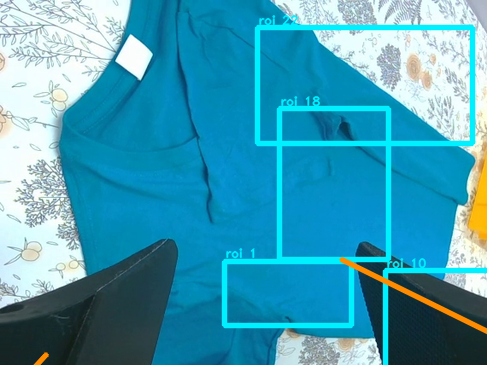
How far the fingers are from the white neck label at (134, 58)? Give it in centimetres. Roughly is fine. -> Approx. 21 cm.
